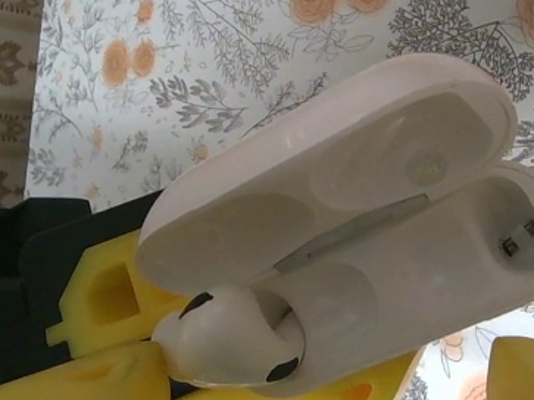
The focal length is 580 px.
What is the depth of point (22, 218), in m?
0.143
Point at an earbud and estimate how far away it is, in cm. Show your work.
Pixel: (237, 337)
Edges: (153, 336), (303, 336)
Apparent span = 303 - 153 = 150 px
Physical span ≈ 2.4 cm
Distance = focal length × physical span / apparent span = 580 × 2.4 / 150 = 9.3 cm
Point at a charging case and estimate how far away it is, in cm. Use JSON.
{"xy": [371, 209], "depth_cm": 8.5}
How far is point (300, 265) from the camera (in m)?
0.092
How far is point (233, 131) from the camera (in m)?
0.387
